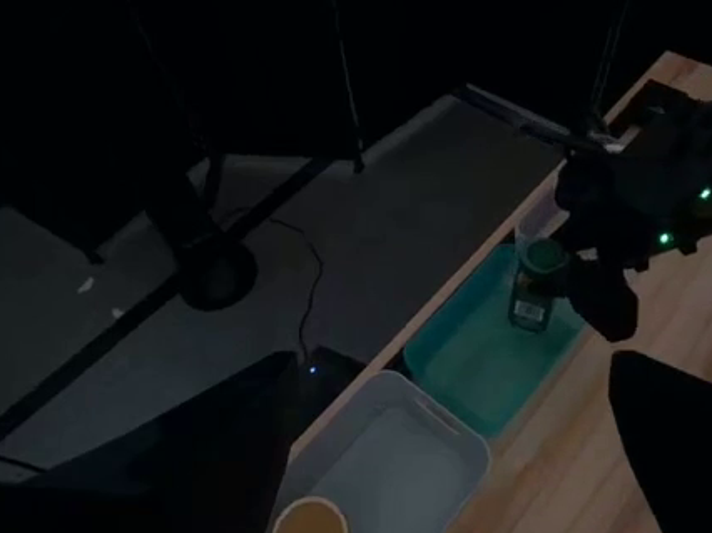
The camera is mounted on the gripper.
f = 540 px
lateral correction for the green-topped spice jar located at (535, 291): Right.
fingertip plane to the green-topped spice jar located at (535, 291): 15.5in.
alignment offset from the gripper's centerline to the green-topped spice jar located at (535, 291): Right: 4.3in / down: 5.0in.
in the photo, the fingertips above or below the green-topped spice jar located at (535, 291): Below.
